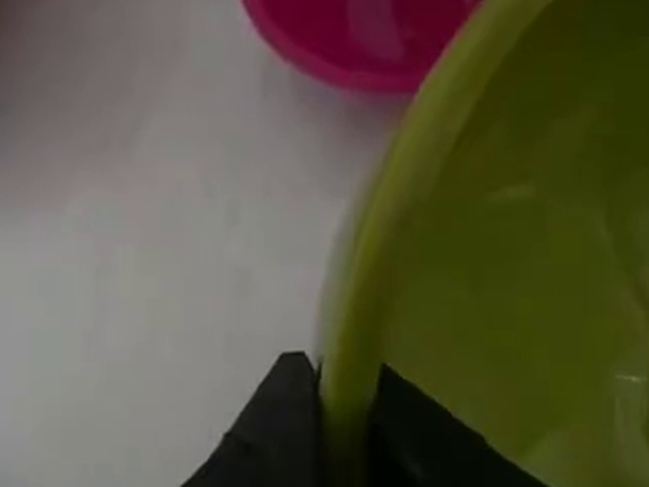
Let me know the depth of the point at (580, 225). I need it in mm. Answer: About 129 mm from the camera.
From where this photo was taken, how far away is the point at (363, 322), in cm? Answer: Maybe 9.3 cm.
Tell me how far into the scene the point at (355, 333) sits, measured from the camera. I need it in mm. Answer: Around 93 mm.
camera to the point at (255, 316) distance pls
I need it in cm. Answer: Close to 27.0 cm.
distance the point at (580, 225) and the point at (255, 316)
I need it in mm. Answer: It's about 164 mm.
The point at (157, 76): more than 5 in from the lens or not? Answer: yes
